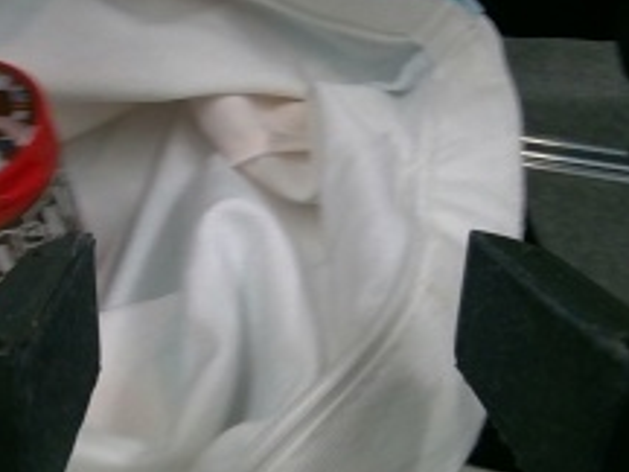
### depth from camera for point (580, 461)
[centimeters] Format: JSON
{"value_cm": 7.8}

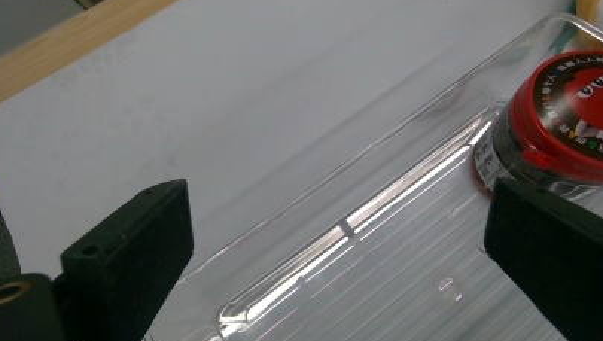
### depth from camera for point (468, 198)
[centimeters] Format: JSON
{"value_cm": 21.1}

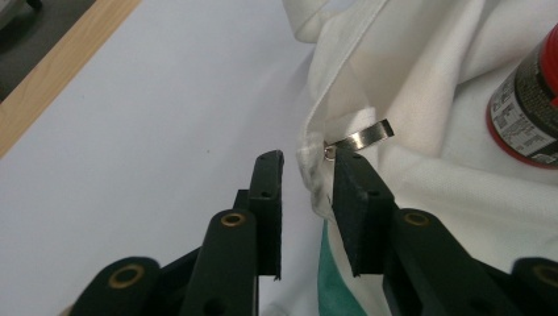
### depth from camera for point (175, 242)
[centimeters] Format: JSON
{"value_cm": 20.4}

